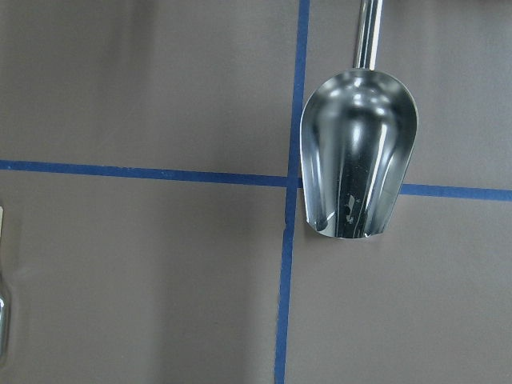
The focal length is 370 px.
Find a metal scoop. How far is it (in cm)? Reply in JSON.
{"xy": [359, 160], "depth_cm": 32.1}
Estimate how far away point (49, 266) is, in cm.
36.8
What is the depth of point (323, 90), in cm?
31.1
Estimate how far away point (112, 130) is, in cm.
37.1
